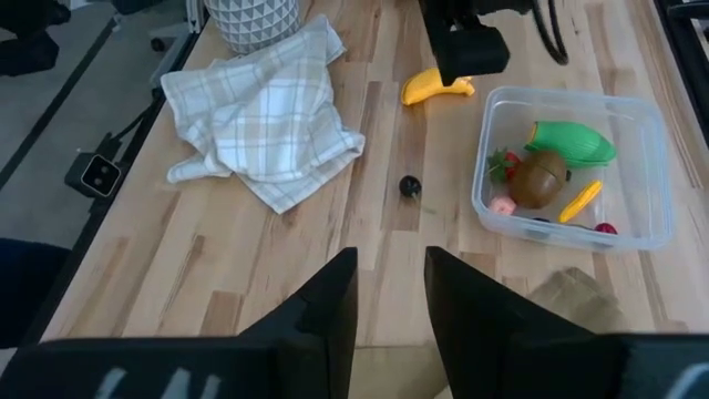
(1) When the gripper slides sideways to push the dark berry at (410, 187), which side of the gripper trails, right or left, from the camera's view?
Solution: left
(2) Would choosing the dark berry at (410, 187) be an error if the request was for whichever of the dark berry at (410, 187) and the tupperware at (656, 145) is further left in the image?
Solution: no
